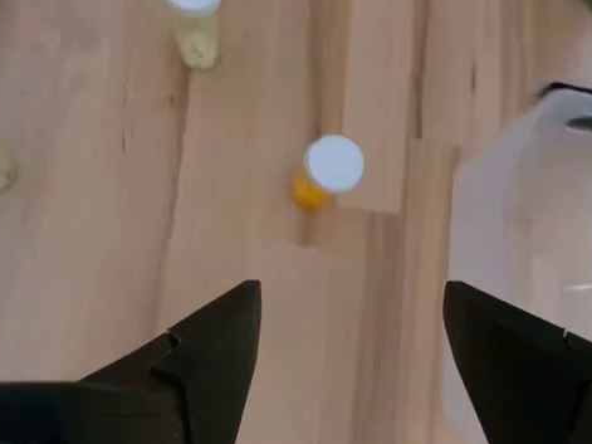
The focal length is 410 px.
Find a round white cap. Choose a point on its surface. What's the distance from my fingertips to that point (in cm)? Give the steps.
Where the fingertips would meet: pixel (358, 296), depth ~ 10.9 cm
Round white cap: pixel (334, 156), depth ~ 18.8 cm
Ahead = object depth - fingertip depth = 18.8 - 10.9 = 7.9 cm
Right of the fingertips ~ -0.3 cm
Down from the fingertips ~ -5.1 cm
Straight-line distance = sqrt(ahead**2 + right**2 + down**2) = sqrt(7.9**2 + (-0.3)**2 + (-5.1)**2) = 9.4 cm
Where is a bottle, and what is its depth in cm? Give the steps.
Location: (194, 18)
Opposite edges: (174, 33), (219, 33)
Span in the image = 219 - 174 = 45 px
Actual span ~ 2.3 cm
Distance from the camera = focal length * actual span / span in the image = 410 * 2.3 / 45 = 21.0 cm
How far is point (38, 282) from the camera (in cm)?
21.2
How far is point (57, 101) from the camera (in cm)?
22.6
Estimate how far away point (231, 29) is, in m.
0.25
